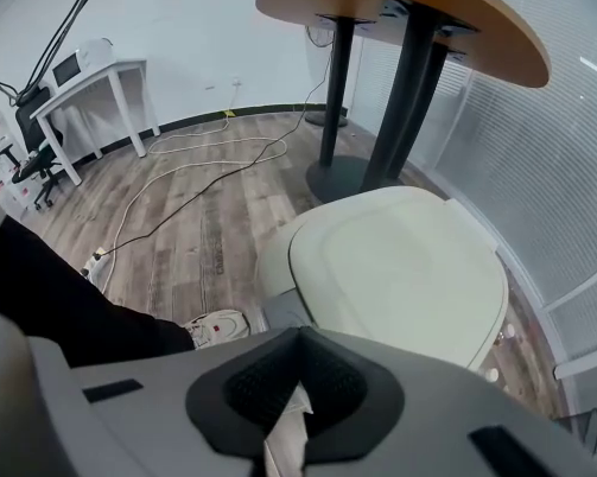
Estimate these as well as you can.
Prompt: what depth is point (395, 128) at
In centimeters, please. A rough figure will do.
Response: ~48 cm

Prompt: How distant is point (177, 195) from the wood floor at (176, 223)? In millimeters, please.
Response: ~216 mm

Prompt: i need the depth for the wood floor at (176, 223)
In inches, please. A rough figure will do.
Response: ~27 in

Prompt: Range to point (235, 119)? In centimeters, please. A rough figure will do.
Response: ~151 cm

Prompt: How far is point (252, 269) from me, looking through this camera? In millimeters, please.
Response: ~568 mm

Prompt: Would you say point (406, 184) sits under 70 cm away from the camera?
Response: no

